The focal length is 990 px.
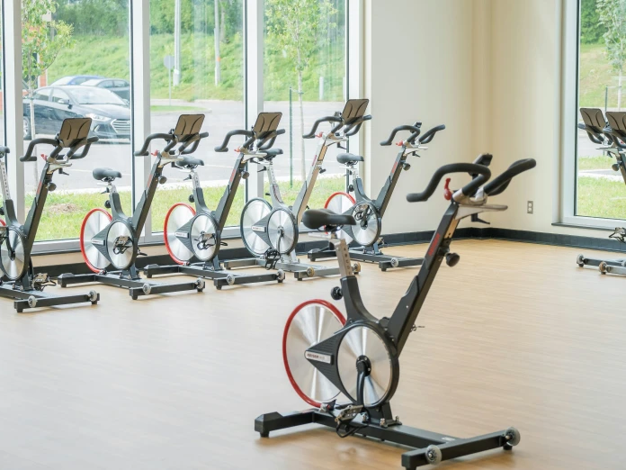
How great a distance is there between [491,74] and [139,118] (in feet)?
13.8

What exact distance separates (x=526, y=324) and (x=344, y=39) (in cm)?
492

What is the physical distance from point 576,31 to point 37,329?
665cm

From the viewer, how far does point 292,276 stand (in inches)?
332

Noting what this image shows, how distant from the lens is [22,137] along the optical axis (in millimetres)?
8173

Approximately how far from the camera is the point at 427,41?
10.6 meters

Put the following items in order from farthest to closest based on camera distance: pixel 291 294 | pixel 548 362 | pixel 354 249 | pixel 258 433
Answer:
pixel 354 249, pixel 291 294, pixel 548 362, pixel 258 433

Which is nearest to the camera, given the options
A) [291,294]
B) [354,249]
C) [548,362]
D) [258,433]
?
[258,433]

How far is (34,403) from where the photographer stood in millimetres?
4458

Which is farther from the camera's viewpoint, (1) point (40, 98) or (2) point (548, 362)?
(1) point (40, 98)

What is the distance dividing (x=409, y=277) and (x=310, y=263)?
3.73ft

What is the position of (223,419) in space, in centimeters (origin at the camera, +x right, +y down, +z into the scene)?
(-38, 78, 421)

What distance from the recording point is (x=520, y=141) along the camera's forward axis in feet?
35.3

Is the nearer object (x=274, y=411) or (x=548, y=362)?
(x=274, y=411)

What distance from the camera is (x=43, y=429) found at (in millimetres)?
4058

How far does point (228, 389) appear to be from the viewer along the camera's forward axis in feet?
15.5

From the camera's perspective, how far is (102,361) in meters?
5.31

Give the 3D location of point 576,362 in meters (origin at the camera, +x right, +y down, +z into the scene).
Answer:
(1.40, 0.68, 5.27)

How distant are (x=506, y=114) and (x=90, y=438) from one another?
788 cm

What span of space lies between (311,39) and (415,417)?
258 inches

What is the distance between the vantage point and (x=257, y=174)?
31.3 feet

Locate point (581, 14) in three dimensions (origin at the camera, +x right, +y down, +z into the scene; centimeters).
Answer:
(279, -228, 1031)

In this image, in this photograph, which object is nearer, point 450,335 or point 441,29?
point 450,335
